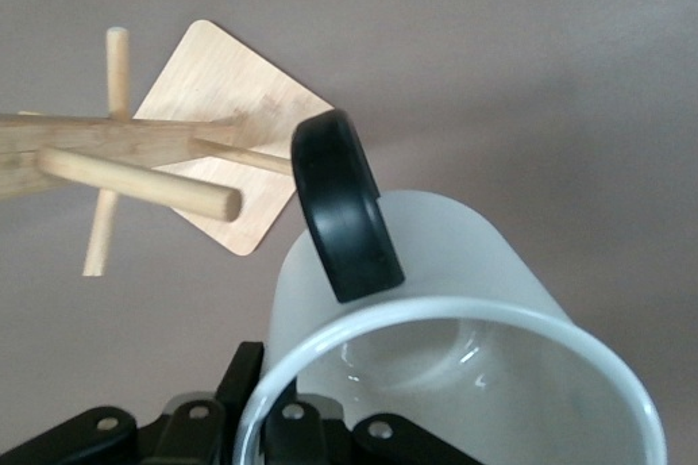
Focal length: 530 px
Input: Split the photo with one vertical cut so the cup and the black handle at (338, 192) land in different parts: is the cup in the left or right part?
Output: right
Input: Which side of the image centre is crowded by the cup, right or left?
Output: right
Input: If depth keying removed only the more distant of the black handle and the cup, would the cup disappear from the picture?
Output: yes
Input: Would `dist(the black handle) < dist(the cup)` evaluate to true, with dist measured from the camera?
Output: yes
